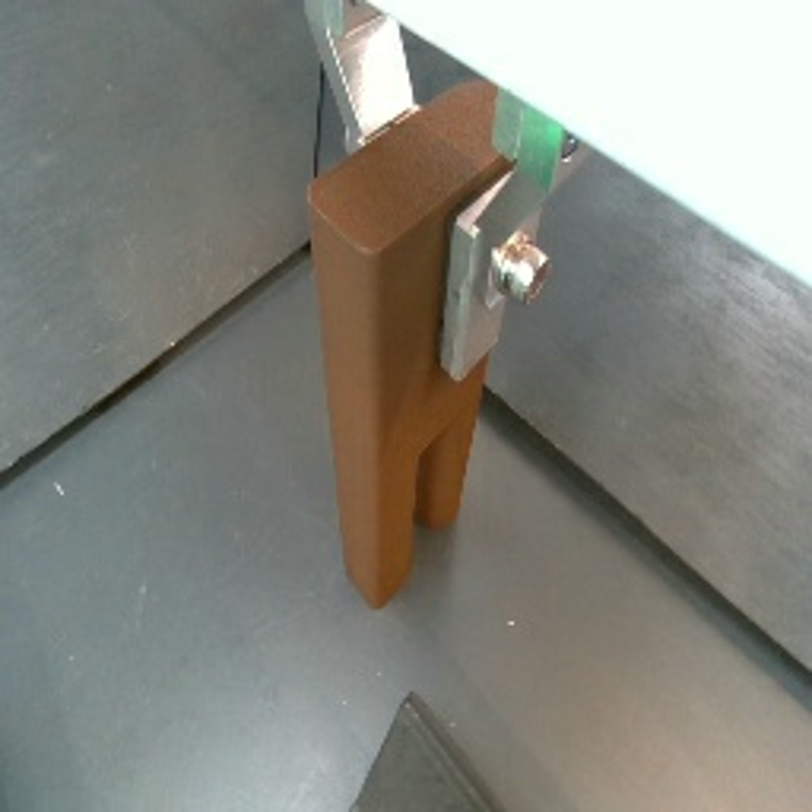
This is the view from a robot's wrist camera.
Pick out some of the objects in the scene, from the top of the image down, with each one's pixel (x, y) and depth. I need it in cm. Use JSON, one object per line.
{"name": "dark grey metal piece", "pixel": [157, 153], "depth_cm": 28.3}
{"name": "dark grey metal piece", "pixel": [661, 356], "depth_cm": 22.3}
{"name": "dark grey metal piece", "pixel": [417, 769], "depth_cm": 16.3}

